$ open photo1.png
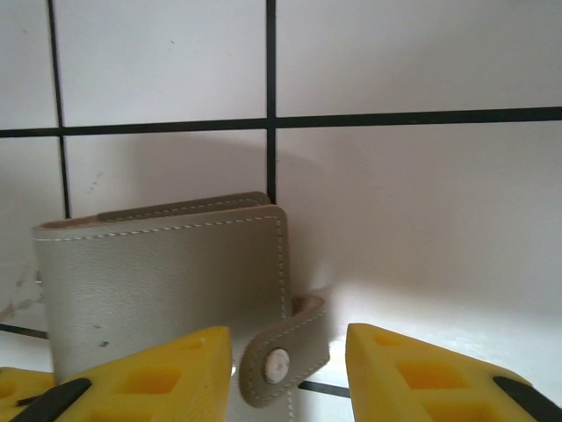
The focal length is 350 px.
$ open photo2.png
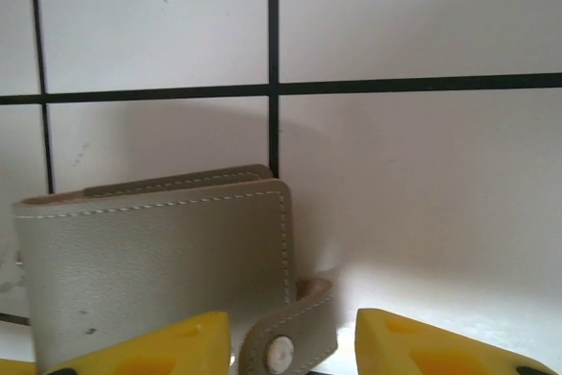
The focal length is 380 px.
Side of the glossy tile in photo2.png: left.
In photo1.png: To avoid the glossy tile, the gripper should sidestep right.
